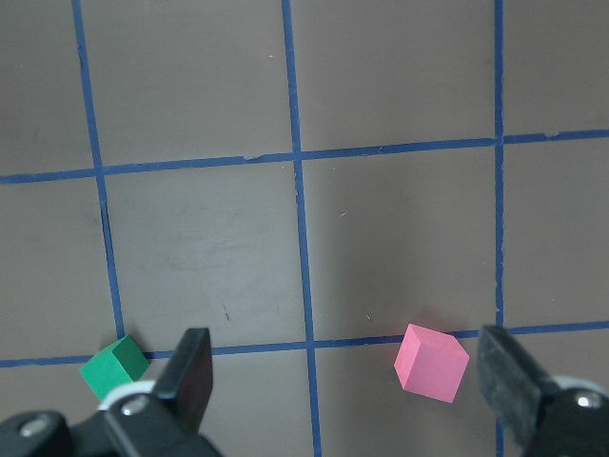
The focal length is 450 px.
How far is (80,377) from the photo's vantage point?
573 mm

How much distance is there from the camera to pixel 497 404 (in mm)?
129

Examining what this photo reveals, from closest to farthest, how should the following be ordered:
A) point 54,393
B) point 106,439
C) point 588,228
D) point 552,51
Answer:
1. point 106,439
2. point 552,51
3. point 588,228
4. point 54,393

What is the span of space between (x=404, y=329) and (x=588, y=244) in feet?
0.811

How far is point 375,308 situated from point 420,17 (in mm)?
346

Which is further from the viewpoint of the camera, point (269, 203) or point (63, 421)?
point (269, 203)

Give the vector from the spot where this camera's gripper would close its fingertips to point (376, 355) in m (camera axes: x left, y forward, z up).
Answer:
(-0.070, 0.407, -0.125)

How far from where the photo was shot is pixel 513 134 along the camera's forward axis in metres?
0.522

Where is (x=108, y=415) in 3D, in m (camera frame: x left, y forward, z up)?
(0.044, 0.096, -0.041)

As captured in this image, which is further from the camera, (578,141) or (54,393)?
(54,393)

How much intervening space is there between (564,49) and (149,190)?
51.0 cm

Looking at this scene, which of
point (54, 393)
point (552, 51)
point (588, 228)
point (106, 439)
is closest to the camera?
point (106, 439)

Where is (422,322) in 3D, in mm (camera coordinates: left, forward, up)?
(-138, 560, -120)

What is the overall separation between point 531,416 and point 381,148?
44.1 centimetres

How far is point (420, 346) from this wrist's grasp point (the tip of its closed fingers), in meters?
0.364

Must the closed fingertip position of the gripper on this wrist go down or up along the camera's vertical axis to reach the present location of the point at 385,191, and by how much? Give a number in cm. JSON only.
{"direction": "up", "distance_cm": 8.1}

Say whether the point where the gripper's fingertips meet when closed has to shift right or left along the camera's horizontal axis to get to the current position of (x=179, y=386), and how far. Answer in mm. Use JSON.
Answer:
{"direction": "left", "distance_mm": 45}

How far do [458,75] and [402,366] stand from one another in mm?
344

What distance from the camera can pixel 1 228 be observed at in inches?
21.38

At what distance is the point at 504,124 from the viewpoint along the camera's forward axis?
520 mm

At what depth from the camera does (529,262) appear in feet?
1.793

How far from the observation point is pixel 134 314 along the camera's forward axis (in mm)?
560

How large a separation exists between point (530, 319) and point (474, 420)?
0.498 feet

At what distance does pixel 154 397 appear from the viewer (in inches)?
4.13

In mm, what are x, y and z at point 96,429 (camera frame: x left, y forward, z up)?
(48, 98, -45)

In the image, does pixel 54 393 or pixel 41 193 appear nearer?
pixel 41 193

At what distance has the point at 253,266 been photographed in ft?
1.802
